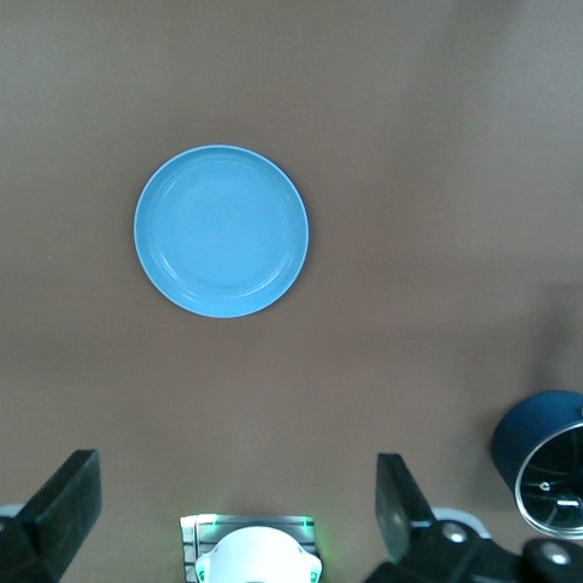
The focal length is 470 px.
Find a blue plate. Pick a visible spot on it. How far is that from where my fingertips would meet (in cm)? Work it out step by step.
Where the fingertips would meet: at (243, 464), depth ≈ 16.4 cm
Blue plate: at (220, 230), depth ≈ 55.7 cm
Forward = object depth - fingertip depth = 55.7 - 16.4 = 39.3 cm
Right of the fingertips ≈ -5.3 cm
Down from the fingertips ≈ -13.5 cm
Total distance = √(forward² + right² + down²) = √(39.3² + (-5.3)² + (-13.5)²) = 41.9 cm
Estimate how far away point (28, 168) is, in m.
0.540
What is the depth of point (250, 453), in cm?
65.1
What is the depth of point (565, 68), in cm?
51.2
